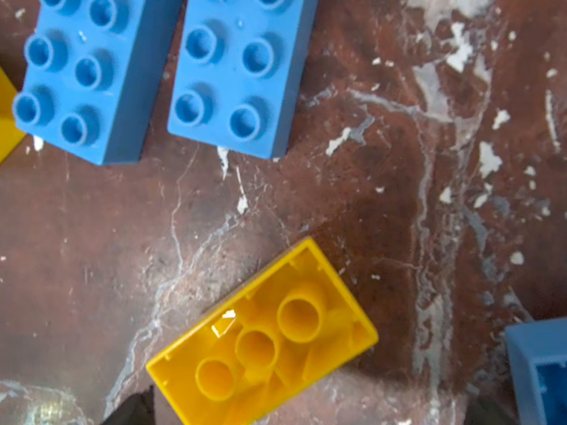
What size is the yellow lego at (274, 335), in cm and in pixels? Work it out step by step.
Actual size ≈ 6.3 cm
Opposite edges: (173, 406), (345, 287)
Apparent size = √((345 - 173)² + (406 - 287)²) = 209 px
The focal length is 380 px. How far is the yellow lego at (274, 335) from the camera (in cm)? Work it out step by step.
Distance from the camera = focal length × actual size / apparent size = 380 × 6.3 / 209 = 11.5 cm
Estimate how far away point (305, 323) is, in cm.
10.9
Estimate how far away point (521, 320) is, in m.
0.116
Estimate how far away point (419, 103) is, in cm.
11.4
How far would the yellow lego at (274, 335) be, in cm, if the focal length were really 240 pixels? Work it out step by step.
Distance from the camera = focal length × actual size / apparent size = 240 × 6.3 / 209 = 7.2 cm
